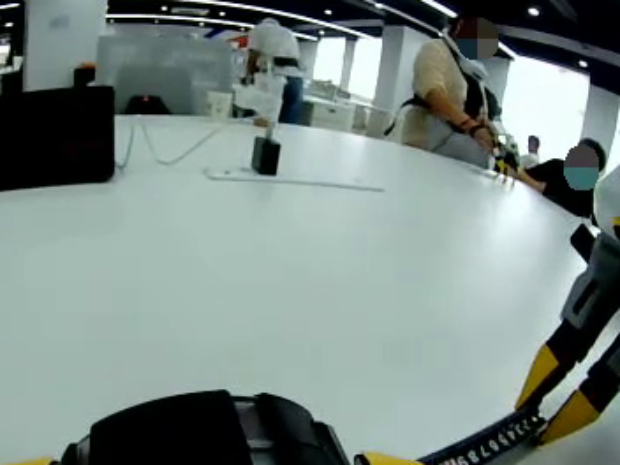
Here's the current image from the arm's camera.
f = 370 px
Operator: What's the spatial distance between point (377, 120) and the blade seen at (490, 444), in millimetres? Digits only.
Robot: 5834
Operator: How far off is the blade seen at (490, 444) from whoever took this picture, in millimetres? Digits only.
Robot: 174
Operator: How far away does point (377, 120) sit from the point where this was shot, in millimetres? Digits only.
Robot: 5614
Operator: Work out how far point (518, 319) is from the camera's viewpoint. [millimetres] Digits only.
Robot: 354
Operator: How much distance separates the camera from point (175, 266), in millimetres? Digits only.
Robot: 287
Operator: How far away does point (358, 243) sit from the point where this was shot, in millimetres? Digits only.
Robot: 417
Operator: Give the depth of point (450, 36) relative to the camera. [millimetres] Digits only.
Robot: 1538
